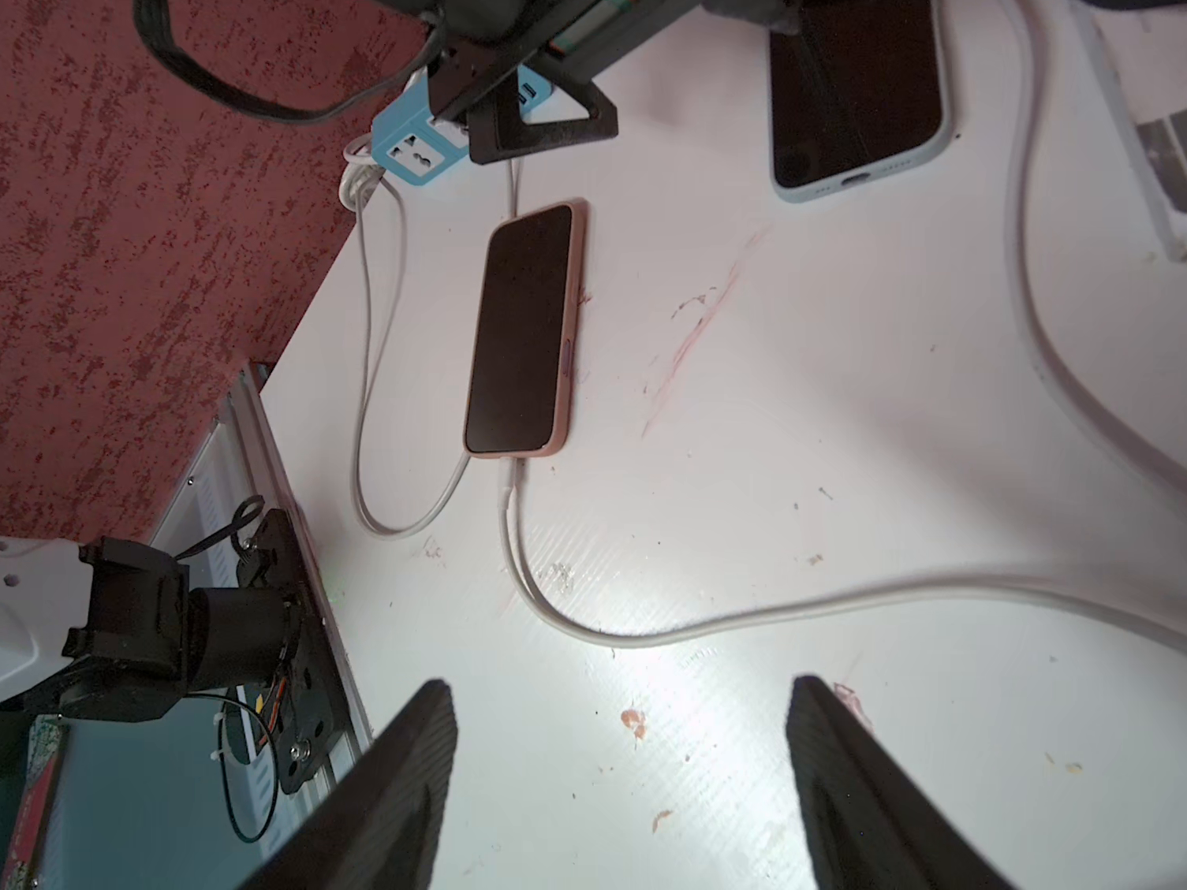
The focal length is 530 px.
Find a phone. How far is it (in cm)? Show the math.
Position in the image: (531, 290)
Opposite edges: (514, 456), (534, 211)
Size in pixels = sqrt((534 - 514)^2 + (456 - 211)^2) = 246 px
True size: about 14.8 cm
Depth = focal length * true size / size in pixels = 530 * 14.8 / 246 = 31.9 cm
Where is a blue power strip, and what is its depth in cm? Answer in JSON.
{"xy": [420, 146], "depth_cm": 42.3}
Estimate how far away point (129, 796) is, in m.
0.50
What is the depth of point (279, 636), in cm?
38.2
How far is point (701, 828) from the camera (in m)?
0.21
